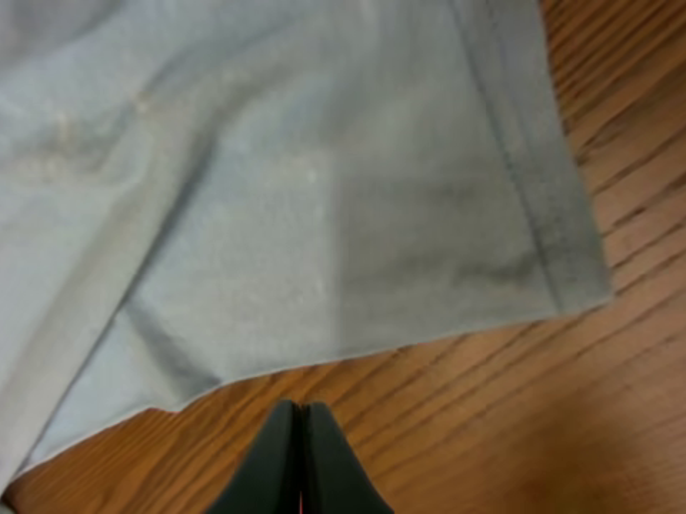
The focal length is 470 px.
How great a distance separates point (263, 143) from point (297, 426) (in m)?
0.090

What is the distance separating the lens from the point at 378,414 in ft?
0.620

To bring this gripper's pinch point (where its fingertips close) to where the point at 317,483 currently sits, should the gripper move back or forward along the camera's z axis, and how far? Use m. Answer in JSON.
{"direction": "back", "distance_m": 0.034}

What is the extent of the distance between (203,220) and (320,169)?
46 millimetres

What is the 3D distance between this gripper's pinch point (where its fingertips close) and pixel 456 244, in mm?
80

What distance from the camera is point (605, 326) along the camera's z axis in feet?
0.514

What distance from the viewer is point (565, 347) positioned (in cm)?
16.2

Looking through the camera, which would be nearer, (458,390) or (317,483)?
(317,483)

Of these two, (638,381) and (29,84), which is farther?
(638,381)

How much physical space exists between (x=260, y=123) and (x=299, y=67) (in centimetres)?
2.0

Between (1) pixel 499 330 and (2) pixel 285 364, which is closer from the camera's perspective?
(1) pixel 499 330

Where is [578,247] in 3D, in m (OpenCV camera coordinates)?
(0.070, -0.003, 0.145)

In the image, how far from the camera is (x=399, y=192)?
0.143 meters

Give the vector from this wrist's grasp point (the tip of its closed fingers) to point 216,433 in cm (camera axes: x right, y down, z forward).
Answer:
(-4.9, 4.7, 11.4)

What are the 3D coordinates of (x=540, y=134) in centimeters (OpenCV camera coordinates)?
(5.4, -3.3, 13.1)

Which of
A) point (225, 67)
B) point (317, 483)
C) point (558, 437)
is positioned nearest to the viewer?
point (317, 483)

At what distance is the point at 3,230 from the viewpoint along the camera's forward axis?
17.0cm

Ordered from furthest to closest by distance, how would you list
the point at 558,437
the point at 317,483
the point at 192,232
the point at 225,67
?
the point at 558,437
the point at 192,232
the point at 225,67
the point at 317,483

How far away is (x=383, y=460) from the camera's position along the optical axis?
20.1 cm

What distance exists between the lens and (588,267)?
0.148 metres

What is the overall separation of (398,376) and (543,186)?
8.5 cm

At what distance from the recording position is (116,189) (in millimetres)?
155

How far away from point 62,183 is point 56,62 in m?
0.042

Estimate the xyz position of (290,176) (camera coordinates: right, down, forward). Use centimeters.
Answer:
(-1.7, -2.5, 14.5)

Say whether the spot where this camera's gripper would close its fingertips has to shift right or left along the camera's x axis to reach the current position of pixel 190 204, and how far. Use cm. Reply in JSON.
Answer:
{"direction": "left", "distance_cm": 4.3}

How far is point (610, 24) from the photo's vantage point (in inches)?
4.63

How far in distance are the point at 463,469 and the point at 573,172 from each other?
0.128m
